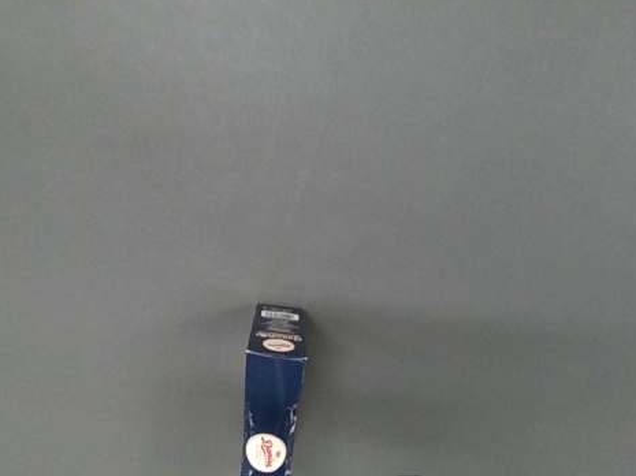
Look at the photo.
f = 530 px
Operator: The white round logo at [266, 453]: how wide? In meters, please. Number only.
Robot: 0.028
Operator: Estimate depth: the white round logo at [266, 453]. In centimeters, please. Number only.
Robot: 36.9
